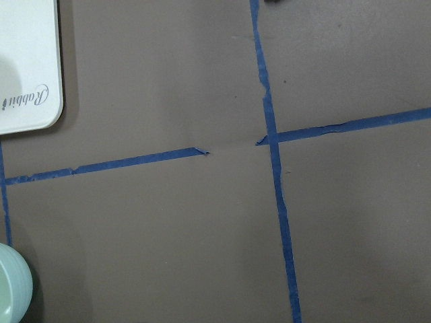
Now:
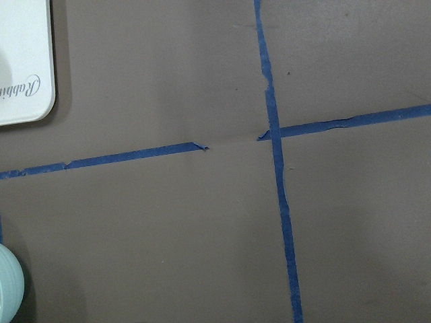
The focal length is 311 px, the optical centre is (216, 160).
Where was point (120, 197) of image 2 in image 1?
[125, 201]
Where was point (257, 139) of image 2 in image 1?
[256, 144]
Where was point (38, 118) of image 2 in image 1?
[47, 126]
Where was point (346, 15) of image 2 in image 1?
[338, 26]
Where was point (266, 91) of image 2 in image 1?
[263, 99]
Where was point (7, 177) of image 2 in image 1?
[16, 182]
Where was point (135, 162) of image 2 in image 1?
[139, 167]
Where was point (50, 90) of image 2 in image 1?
[58, 99]
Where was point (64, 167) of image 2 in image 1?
[71, 173]
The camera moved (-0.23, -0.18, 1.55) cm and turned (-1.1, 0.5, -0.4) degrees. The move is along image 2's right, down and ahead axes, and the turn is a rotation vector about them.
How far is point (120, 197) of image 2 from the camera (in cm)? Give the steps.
Same point in image 1: (125, 201)
Lens distortion: small
Corrected for the turn = (125, 201) rotated by (1.1, -0.5, 0.4) degrees = (122, 194)
Disparity in y = 194 - 197 = -3 px, too small to triangulate
Estimated depth ~ 37.5 cm
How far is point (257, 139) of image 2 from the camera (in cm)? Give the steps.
Same point in image 1: (256, 144)
Lens distortion: small
Corrected for the turn = (256, 144) rotated by (1.1, -0.5, 0.4) degrees = (253, 138)
Disparity in x = 253 - 257 = -4 px, too small to triangulate
Estimated depth ~ 32.3 cm
